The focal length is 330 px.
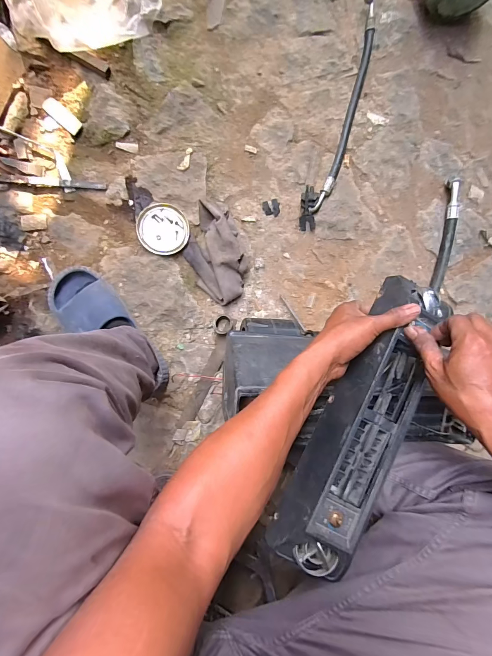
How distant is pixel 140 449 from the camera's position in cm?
67.6

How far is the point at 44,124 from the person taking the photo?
25.63 inches

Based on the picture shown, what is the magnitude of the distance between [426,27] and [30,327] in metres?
1.12

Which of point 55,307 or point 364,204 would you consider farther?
point 364,204

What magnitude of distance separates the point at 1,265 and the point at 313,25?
81.9 centimetres

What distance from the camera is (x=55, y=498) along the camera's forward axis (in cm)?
18.4

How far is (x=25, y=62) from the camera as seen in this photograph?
629 millimetres

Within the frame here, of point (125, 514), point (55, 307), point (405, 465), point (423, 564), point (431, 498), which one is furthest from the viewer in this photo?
point (55, 307)

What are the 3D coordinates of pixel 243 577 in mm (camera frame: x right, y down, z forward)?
(-6, 560, 731)

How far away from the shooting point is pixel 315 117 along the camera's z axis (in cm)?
73.2

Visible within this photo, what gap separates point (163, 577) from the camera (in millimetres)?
227

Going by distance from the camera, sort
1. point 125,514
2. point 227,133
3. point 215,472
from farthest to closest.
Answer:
point 227,133
point 215,472
point 125,514

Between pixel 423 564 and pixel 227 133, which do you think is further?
pixel 227 133

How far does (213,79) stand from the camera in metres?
0.69

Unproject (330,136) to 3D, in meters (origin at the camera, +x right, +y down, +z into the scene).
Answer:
(0.194, -0.439, 0.748)

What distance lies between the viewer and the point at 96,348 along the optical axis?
37.6cm

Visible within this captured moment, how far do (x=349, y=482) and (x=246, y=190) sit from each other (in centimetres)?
60.1

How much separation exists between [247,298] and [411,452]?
43.0 cm

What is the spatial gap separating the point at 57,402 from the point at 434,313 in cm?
42.2

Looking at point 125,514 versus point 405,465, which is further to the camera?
point 405,465

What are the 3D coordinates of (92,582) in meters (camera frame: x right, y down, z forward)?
(-0.103, 0.171, 0.218)

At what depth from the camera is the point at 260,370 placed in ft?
1.51

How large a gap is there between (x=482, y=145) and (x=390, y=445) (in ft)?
2.71
